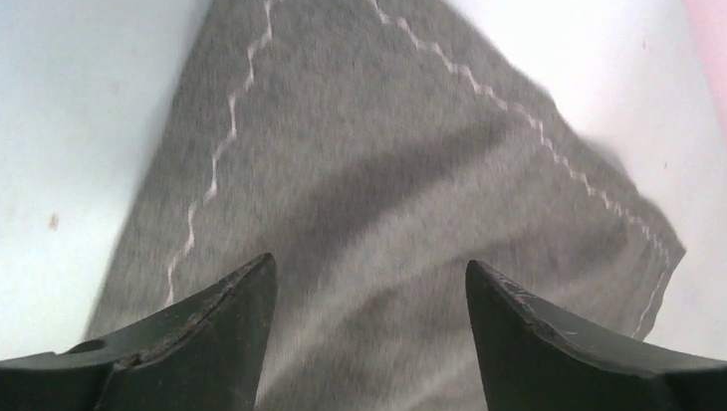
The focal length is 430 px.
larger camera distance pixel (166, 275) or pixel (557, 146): pixel (557, 146)
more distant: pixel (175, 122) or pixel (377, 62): pixel (377, 62)
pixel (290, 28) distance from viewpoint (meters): 0.168
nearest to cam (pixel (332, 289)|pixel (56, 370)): pixel (56, 370)
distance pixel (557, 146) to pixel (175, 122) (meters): 0.231
